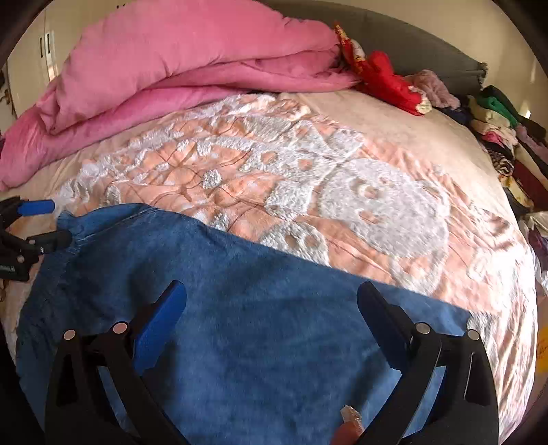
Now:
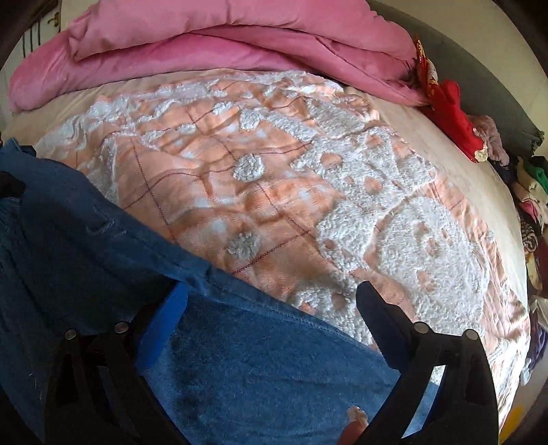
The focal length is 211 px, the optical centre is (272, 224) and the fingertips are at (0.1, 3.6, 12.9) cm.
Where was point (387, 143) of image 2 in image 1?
[312, 129]
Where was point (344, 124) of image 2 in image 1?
[275, 127]
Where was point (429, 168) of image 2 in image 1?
[355, 136]
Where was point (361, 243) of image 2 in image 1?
[301, 203]
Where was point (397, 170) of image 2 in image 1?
[328, 147]
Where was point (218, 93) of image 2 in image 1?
[176, 135]
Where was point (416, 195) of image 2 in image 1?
[348, 160]
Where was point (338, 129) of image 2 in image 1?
[271, 133]
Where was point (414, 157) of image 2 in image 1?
[339, 132]
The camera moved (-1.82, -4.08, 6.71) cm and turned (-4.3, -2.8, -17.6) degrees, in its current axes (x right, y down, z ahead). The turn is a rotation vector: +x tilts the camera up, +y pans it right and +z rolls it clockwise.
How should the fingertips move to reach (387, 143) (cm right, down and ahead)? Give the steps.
Match in image 1: (312, 129)
Lens distortion: too large to triangulate
Depth ~ 22.1 cm
Right of the camera ~ 14.4 cm
Down from the camera ~ -10.3 cm
From the fingertips = (right, down, depth) - fingertips = (14.4, -10.3, 22.1) - (0.1, 3.6, 12.9) = (14.3, -13.9, 9.2) cm
Would the fingertips close on that exact spot? no
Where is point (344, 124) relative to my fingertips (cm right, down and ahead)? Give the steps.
Match in image 1: (275, 127)
Lens distortion: too large to triangulate
Depth ~ 22.3 cm
Right of the camera ~ 8.8 cm
Down from the camera ~ -12.2 cm
From the fingertips = (right, down, depth) - fingertips = (8.8, -12.2, 22.3) - (0.1, 3.6, 12.9) = (8.7, -15.8, 9.4) cm
Would the fingertips close on that exact spot? no
